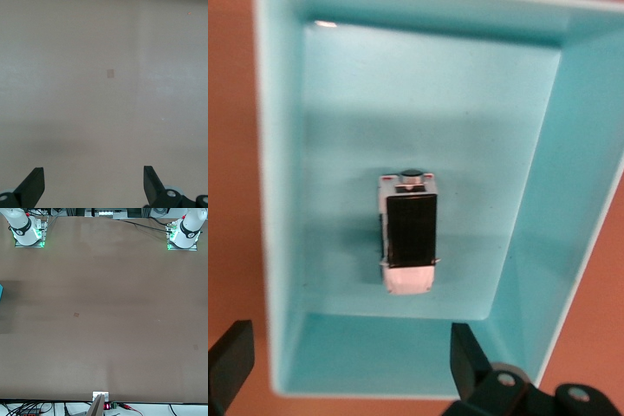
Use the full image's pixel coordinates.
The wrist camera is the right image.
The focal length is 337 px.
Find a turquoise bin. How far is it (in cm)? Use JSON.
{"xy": [284, 218], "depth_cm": 26.6}
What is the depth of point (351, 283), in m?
0.367
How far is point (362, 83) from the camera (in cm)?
29.1
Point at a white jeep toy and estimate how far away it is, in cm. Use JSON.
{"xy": [409, 231], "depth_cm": 28.8}
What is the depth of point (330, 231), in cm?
34.2
